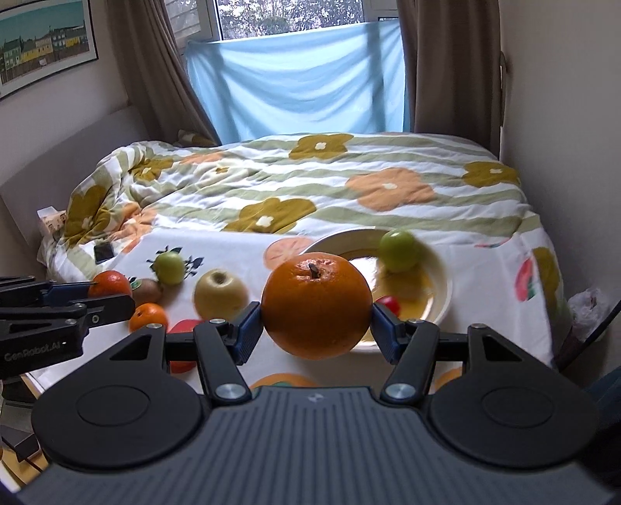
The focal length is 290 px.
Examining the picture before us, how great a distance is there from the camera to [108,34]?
43.36 inches

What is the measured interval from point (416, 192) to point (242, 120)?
48.81 inches

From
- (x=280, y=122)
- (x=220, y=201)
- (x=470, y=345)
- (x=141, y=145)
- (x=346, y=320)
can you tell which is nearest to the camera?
(x=470, y=345)

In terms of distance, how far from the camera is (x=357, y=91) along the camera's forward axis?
1.43 m

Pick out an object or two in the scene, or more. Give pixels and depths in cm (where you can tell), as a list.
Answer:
- cloth-covered table (485, 272): 34.2 cm
- red fruit (186, 328)
- flowered quilt (349, 186): 92.6 cm
- cream bowl (446, 287): 30.1 cm
- kiwi (147, 289): 36.1 cm
- phone (102, 253): 83.7 cm

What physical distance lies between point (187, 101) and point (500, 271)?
179.7 centimetres

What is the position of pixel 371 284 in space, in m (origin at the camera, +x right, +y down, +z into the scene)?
(0.072, 0.057, 0.355)

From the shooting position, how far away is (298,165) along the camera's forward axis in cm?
112.6

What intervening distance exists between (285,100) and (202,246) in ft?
4.34

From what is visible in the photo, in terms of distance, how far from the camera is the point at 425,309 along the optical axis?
1.009ft

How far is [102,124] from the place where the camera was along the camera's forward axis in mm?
1202

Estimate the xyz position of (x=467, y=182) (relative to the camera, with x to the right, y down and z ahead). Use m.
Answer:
(0.515, -0.188, 0.861)

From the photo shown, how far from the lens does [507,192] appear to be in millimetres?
735

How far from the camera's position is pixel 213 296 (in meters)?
0.31

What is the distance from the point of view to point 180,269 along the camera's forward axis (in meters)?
0.40

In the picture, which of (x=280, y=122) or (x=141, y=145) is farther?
(x=280, y=122)

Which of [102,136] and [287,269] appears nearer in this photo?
[287,269]

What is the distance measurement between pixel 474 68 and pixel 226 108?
55.99 inches
